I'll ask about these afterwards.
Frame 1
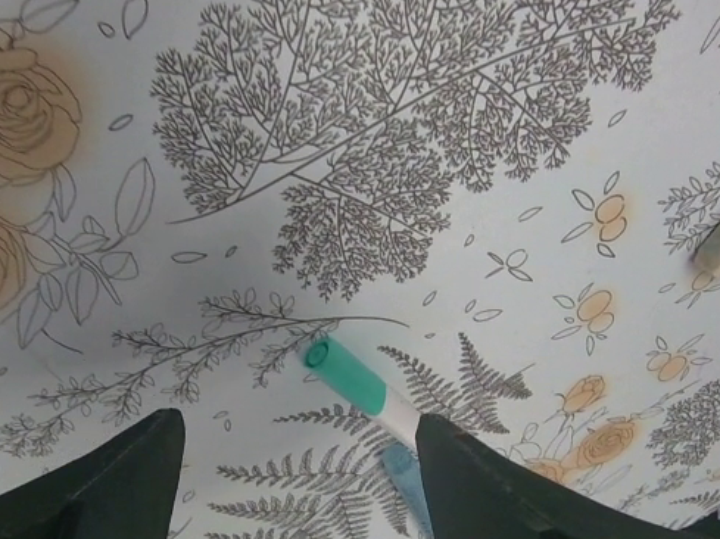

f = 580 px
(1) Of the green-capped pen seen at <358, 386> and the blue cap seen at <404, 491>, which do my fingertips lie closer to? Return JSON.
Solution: {"result": "green-capped pen"}
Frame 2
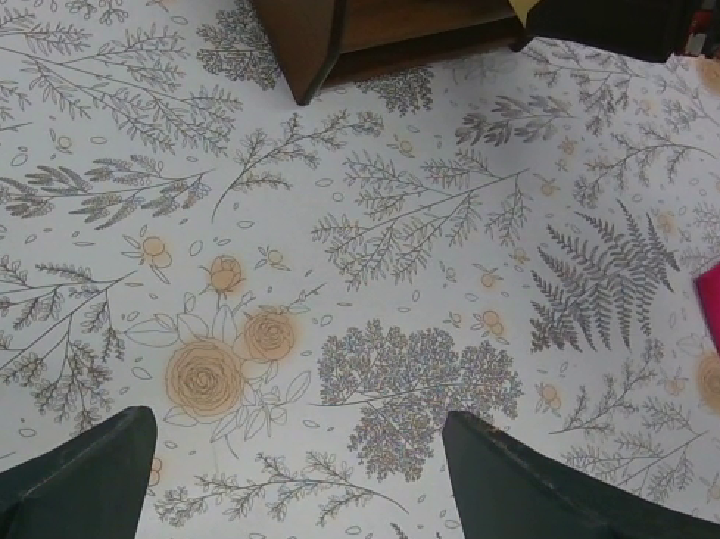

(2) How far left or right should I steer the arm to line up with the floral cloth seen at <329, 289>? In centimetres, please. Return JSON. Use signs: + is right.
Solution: {"right_cm": 1.5}
